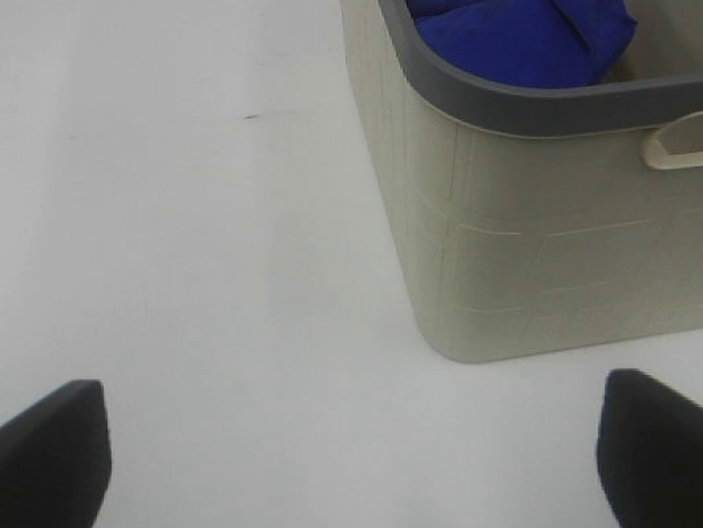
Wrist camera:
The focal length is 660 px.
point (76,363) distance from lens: 40.6 cm
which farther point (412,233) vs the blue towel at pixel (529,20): the blue towel at pixel (529,20)
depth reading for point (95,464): 11.3 cm
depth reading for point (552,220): 28.8 cm
